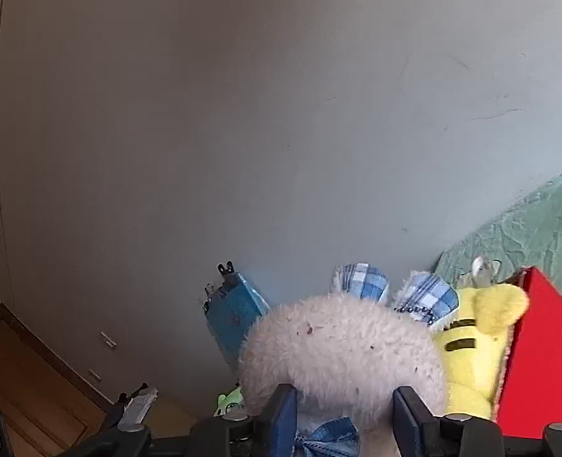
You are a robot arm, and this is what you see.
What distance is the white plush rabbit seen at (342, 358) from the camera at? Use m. 0.136 m, roughly.
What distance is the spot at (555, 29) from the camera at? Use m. 0.507 m, roughly.
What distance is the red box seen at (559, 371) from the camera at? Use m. 0.233 m, roughly.
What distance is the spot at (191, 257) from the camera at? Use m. 1.187 m, roughly.
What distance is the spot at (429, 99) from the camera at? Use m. 0.661 m, roughly.
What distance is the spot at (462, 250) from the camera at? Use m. 0.733 m, roughly.
